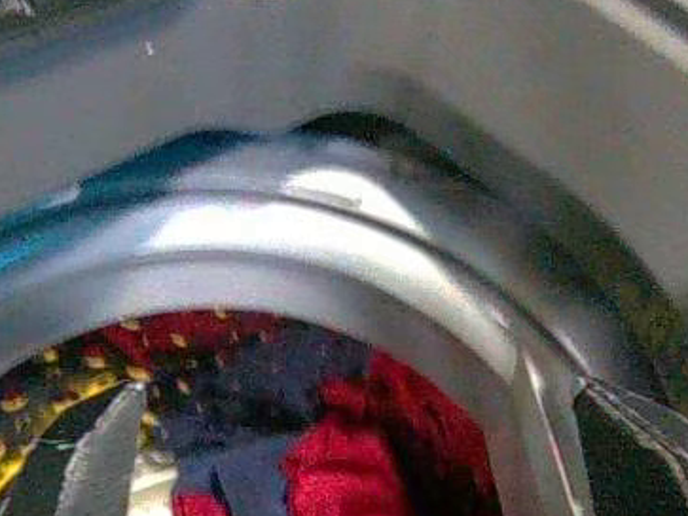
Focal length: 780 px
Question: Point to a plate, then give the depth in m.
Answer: I can't see the plate here.

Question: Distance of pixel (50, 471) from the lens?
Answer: About 0.080 meters

